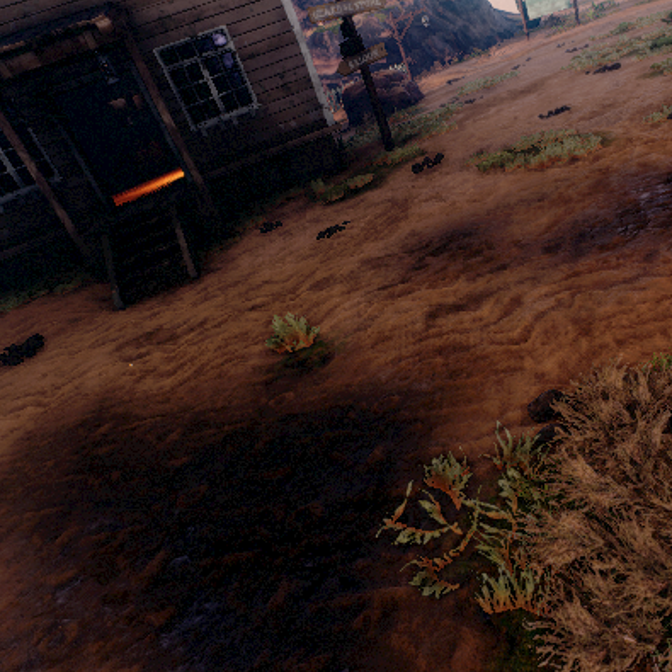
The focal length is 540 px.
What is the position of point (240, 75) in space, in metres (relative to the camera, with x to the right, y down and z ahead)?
(-1.81, -5.22, 11.26)

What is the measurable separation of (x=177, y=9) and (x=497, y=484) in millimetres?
10976

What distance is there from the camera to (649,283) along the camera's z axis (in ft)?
12.6

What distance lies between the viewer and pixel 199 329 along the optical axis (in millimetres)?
6617

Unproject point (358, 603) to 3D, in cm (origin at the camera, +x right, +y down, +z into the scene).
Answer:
(12, 120, 248)

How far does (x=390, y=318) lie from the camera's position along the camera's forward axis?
495cm

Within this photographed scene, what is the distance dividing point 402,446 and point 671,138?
603 centimetres

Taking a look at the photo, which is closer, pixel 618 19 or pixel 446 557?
pixel 446 557

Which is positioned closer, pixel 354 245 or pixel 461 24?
pixel 354 245

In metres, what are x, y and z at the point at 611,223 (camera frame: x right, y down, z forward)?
(2.74, -1.12, 5.04)

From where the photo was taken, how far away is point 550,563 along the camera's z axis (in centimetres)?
202

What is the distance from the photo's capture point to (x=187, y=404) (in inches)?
199

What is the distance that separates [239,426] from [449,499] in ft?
6.61

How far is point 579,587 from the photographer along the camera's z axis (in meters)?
1.97

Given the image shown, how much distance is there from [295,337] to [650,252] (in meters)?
3.22

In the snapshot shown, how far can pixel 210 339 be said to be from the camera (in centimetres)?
623

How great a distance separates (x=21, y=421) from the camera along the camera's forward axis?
244 inches

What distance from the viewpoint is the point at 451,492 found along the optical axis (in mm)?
2812

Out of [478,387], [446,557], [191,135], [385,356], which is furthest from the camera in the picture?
[191,135]

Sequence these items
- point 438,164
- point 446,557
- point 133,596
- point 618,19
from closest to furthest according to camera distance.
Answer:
point 446,557 → point 133,596 → point 438,164 → point 618,19

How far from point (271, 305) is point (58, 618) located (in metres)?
3.73

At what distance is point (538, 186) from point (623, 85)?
18.9ft

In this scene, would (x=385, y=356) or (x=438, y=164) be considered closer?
(x=385, y=356)
